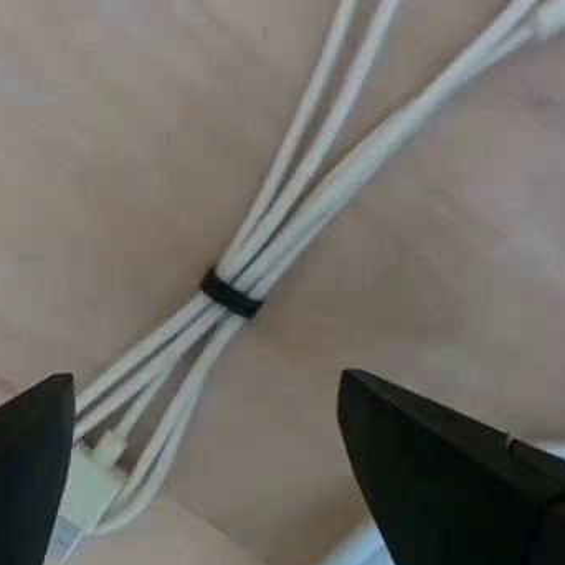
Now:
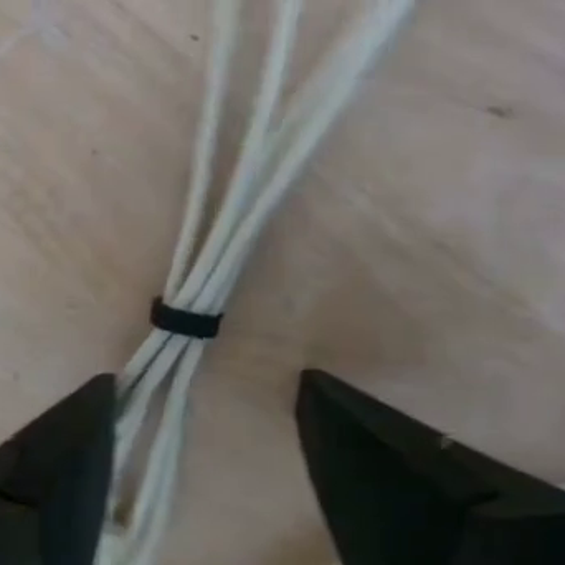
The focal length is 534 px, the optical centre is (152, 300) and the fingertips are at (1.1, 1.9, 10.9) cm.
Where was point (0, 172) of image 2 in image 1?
[77, 154]
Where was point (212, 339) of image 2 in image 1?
[251, 314]
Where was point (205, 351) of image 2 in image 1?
[243, 323]
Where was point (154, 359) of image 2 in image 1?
[188, 325]
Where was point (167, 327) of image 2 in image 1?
[212, 295]
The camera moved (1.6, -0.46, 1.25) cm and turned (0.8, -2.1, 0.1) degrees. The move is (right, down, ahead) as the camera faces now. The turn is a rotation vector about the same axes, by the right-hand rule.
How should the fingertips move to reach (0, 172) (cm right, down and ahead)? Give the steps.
Same point in image 1: (77, 154)
Lens distortion: small
Corrected for the turn = (77, 154) rotated by (-0.8, 2.1, -0.1) degrees = (97, 163)
Disparity in x = 97 - 0 = 97 px
Pixels from centre = 97 - 152 = -55 px
Depth = (focal length * move right - pixels from centre * move ahead) / disparity = (534 * 1.6 - (-55) * 1.25) / 97 = (854.4 - (-68.75)) / 97 = 923.15 / 97 = 9.5 cm
Right of the camera = (x - centre x) * depth / focal length = (0 - 152) * 9.5 / 534 = -2.7 cm
Down from the camera = (y - centre y) * depth / focal length = (172 - 300) * 9.5 / 534 = -2.3 cm
From the fingertips = (right, down, depth) - fingertips = (-2.7, -2.3, 9.5) - (1.1, 1.9, 10.9) = (-3.8, -4.2, -1.4) cm
Between the fingers? no
